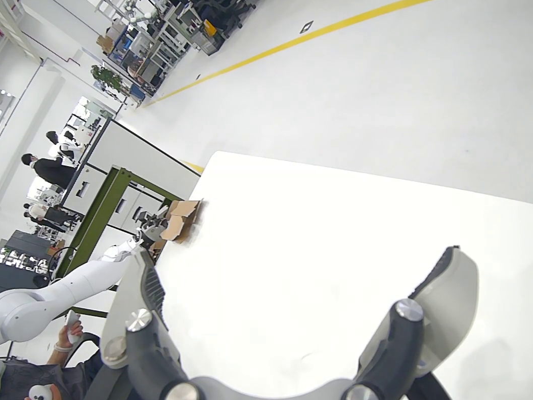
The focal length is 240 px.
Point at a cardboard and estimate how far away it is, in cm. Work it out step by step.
Position in the image: (183, 212)
Endpoints: (173, 241), (186, 200)
Size in the image = sqrt((186 - 173)^2 + (241 - 200)^2) = 43 px
Physical size: about 12.5 cm
Depth = focal length * physical size / size in the image = 240 * 12.5 / 43 = 69.8 cm
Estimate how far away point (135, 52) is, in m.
3.597
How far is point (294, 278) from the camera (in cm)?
41.3
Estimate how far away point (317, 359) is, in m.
0.333
